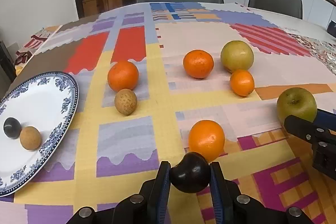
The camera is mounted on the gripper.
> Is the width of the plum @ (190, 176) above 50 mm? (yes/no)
No.
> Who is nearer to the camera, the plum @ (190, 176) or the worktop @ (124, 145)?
The plum.
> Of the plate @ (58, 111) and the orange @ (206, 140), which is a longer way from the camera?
The plate.
